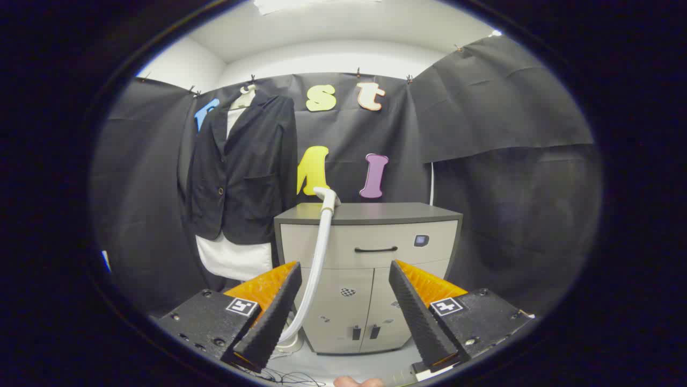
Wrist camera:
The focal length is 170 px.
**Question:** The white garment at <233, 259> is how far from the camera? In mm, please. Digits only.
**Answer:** 434

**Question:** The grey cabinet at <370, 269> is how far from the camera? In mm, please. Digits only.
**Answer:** 406

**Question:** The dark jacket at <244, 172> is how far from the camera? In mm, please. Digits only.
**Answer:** 439

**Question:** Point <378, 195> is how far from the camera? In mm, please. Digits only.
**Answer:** 925

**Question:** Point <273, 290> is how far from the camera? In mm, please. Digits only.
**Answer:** 84

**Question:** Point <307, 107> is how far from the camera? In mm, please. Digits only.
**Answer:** 810

